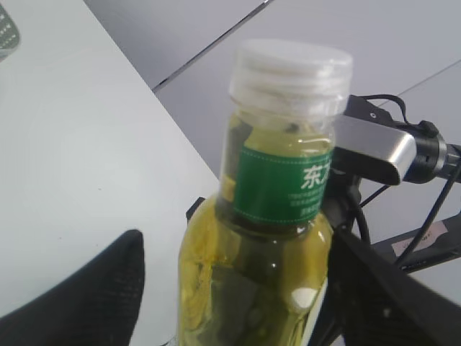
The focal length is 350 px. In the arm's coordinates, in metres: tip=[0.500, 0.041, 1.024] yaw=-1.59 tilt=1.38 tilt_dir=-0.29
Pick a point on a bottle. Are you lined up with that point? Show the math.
Bottle: pixel (287, 76)
Spot straight below the gripper: (237, 254)
Gap right in the image: about -0.033 m (measured in the arm's xy plane; from this camera angle, the point appears right of the landing spot)
Gap up in the image: about 0.029 m
Image right, in the arm's axes = (cos(yaw), sin(yaw)) = (cos(-1.59), sin(-1.59)) = (-0.019, -1.000)
Image up, in the arm's axes = (-sin(yaw), cos(yaw)) = (1.000, -0.019)
Move = gap right * image right + gap up * image up = -0.033 * (-0.019, -1.000) + 0.029 * (1.000, -0.019) = (0.030, 0.032) m
Goal = tip + move = (0.500, 0.041) + (0.030, 0.032) = (0.530, 0.073) m
Length of the move = sqrt(0.030^2 + 0.032^2) = 0.044 m
Lined up (within 0.02 m)? 0.044 >= 0.02, so no
